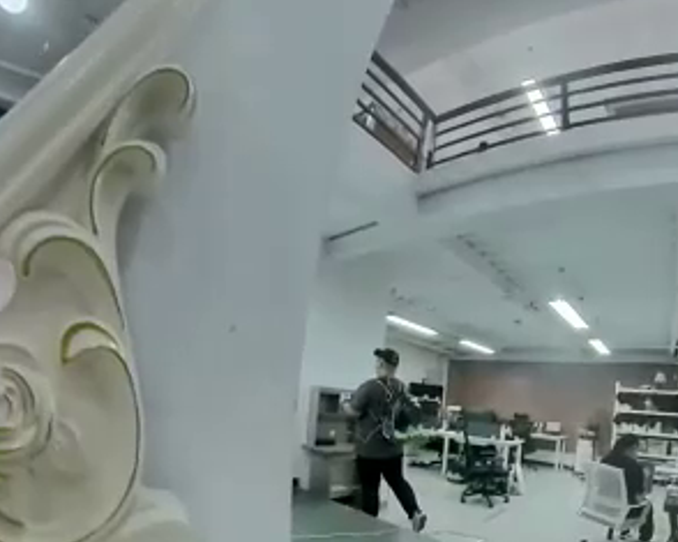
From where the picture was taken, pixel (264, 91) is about 14.0 inches away.
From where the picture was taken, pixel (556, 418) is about 155.6 inches away.
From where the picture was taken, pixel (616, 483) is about 66.0 inches away.
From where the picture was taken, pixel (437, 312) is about 182.4 inches away.
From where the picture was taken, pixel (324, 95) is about 16.1 inches away.
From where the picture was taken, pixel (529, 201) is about 82.2 inches away.
